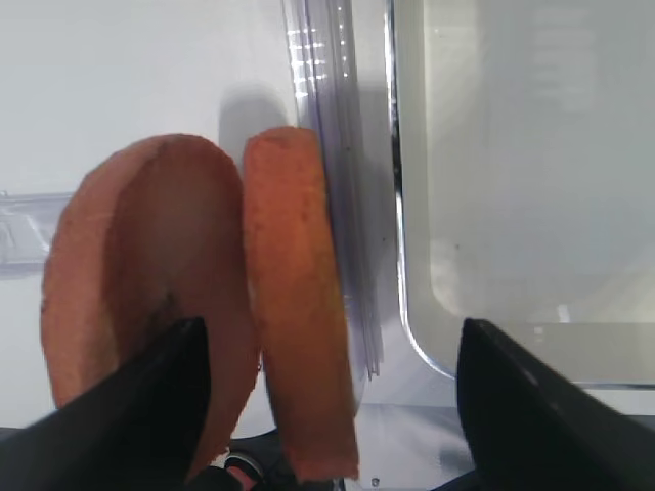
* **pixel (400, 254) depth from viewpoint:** 16.9 cm
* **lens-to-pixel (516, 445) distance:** 8.8 cm
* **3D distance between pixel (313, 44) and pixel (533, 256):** 10.7 cm
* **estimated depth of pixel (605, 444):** 6.8 cm
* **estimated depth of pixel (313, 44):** 16.6 cm
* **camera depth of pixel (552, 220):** 17.6 cm
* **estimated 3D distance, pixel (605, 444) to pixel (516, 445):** 2.3 cm
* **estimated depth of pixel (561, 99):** 15.9 cm
